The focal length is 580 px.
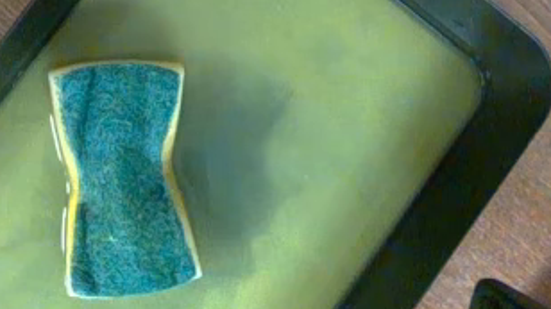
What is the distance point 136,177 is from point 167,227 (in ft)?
0.076

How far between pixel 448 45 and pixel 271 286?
0.137 m

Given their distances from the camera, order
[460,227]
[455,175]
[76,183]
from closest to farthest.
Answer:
[76,183] → [460,227] → [455,175]

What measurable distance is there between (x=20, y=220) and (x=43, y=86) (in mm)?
58

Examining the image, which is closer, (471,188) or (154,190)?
(154,190)

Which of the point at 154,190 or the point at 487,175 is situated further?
the point at 487,175

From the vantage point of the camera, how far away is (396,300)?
0.250 meters

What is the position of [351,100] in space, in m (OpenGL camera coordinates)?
(0.033, 0.025, -0.270)

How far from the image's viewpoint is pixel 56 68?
23.4cm

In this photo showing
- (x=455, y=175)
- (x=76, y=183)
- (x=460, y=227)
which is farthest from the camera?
(x=455, y=175)

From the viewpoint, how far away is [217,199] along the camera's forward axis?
0.843 ft

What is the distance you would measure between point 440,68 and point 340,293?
113 mm

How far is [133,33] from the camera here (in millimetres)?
242

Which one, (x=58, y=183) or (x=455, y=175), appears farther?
(x=455, y=175)

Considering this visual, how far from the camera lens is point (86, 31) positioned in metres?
0.237

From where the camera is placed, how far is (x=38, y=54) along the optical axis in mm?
231

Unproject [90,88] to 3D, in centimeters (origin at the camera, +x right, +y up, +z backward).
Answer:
(-7.1, 2.5, -21.4)

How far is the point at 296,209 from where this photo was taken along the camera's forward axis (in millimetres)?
267

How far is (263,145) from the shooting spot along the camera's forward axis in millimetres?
261

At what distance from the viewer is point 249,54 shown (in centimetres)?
25.6

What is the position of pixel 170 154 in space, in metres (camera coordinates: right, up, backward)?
(-0.043, 0.000, -0.234)

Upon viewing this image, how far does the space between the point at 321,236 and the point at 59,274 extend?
11.6 cm

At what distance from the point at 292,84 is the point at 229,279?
91 millimetres
